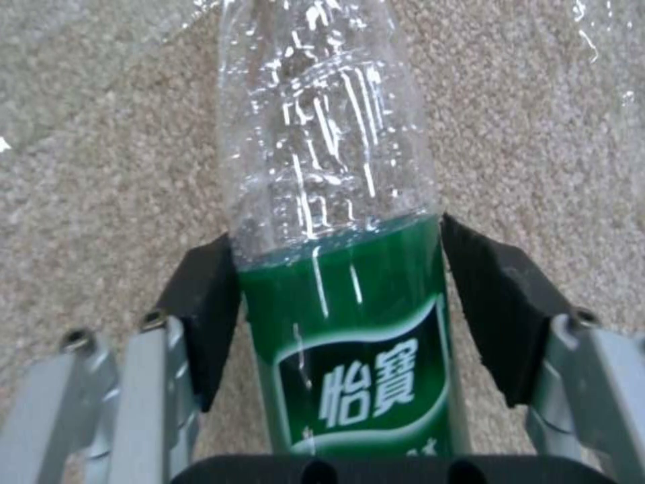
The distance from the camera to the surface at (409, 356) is 4 in.
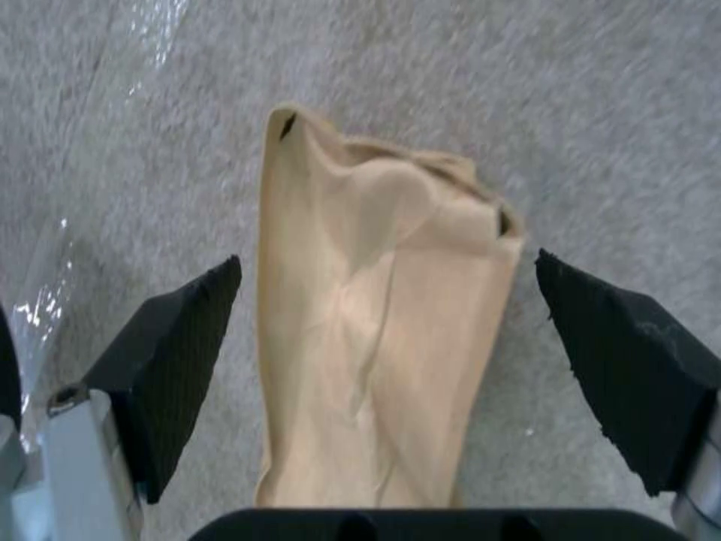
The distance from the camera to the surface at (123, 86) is 9 in.
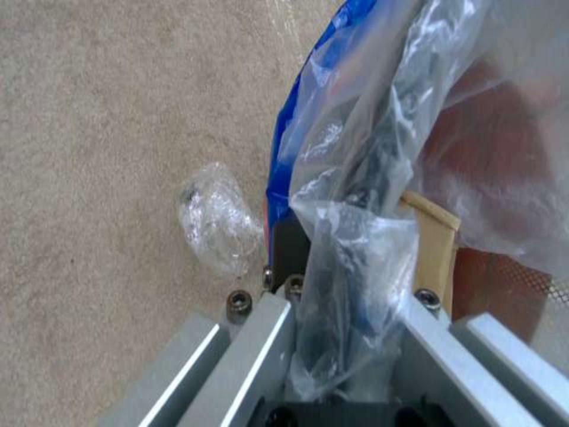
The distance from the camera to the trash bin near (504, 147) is 6 in.
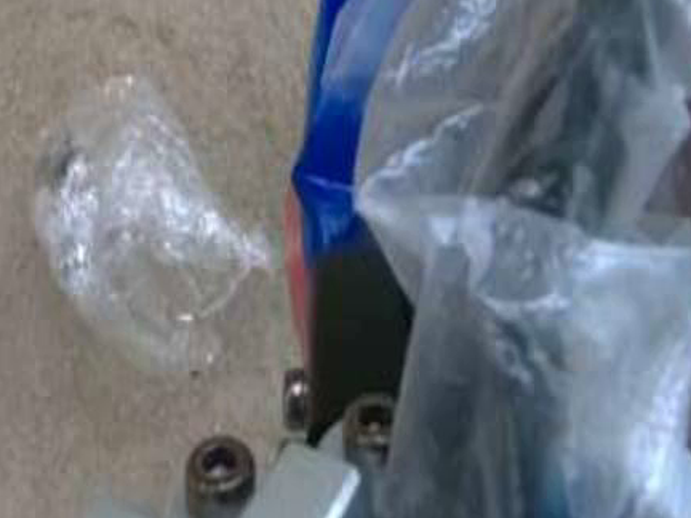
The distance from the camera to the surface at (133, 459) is 15 in.
